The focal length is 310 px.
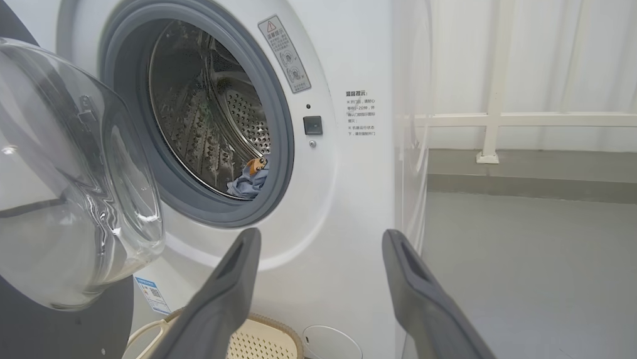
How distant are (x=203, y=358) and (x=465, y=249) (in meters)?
0.90

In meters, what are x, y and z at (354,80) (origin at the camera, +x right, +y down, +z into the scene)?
(0.035, -0.097, 0.318)

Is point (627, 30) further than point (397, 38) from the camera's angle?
Yes

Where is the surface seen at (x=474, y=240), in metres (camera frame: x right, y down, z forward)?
(0.441, 0.173, 0.868)

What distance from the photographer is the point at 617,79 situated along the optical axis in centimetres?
97.2

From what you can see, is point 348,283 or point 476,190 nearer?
point 348,283

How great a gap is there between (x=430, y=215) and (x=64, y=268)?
37.82 inches

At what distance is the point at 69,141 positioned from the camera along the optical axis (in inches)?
11.28

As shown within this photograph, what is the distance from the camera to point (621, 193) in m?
0.92

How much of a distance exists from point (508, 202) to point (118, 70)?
112.1cm

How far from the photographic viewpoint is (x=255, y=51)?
0.36m

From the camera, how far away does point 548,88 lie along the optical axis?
3.460 ft

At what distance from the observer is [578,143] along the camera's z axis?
44.53 inches

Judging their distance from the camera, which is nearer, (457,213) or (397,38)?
(397,38)

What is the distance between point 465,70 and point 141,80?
40.55 inches

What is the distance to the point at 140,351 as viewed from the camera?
493 mm

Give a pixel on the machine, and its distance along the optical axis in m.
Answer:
[351,43], 0.306 m

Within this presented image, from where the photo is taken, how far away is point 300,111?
0.37 m
